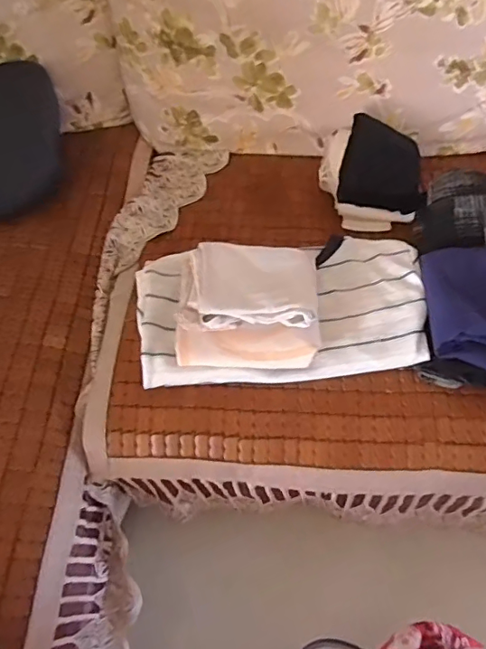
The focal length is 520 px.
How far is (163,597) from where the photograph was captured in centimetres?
108.8

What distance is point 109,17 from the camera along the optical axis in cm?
83.0

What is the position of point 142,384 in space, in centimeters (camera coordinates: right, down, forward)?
(-11.9, 7.0, 63.3)

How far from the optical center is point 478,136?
826 mm

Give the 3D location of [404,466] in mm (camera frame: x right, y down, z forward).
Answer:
(182, 160, 592)

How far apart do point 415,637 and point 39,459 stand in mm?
433

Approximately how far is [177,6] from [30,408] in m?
0.58

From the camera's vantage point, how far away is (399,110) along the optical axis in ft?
2.59

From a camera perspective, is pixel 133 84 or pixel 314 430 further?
pixel 133 84

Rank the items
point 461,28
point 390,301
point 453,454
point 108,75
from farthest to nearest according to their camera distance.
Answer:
point 108,75, point 461,28, point 390,301, point 453,454

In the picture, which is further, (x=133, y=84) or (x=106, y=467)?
(x=133, y=84)

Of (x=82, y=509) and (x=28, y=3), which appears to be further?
(x=28, y=3)

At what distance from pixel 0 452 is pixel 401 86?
29.10 inches

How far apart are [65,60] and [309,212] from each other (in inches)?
18.90

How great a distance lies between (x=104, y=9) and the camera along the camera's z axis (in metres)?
0.82

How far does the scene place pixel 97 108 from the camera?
2.993 ft

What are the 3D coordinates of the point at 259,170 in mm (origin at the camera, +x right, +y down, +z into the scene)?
(27, -252, 842)

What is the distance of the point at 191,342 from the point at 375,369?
8.58 inches

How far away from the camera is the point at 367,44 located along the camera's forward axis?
29.17 inches

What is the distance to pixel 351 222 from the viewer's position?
76.1 centimetres

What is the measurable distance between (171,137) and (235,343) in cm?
45.0

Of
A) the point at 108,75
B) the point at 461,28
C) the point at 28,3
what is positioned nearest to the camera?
the point at 461,28

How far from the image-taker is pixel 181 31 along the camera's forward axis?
758 millimetres
